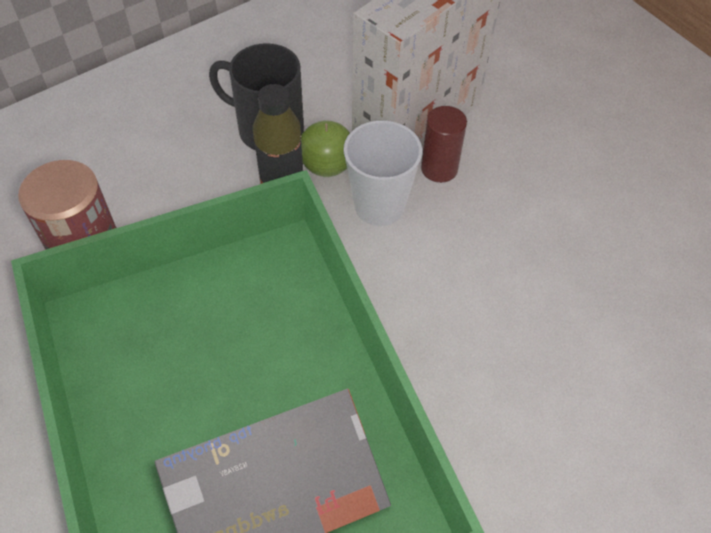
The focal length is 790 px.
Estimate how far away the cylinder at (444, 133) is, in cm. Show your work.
Actual span ~ 8.8 cm
Endpoints: (436, 181), (449, 106)
Apparent span = sqrt((449 - 436)**2 + (181 - 106)**2) = 76 px
Depth = focal length * actual span / apparent span = 790 * 8.8 / 76 = 91.5 cm
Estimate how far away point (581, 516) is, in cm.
70.3
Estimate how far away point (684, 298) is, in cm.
82.8
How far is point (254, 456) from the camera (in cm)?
63.5
